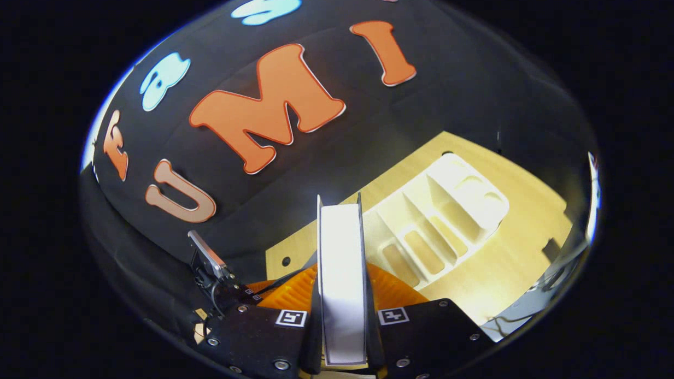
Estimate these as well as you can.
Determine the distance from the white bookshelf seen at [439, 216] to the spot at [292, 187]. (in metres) ~0.499 metres.
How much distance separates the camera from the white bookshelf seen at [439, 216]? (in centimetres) ~47.1 centimetres.
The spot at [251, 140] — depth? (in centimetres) ~42.4 centimetres.
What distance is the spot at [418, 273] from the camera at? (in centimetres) ~39.4 centimetres.
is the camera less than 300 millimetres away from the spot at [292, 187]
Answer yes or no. No.
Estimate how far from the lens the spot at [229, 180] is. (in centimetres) ~49.2 centimetres.
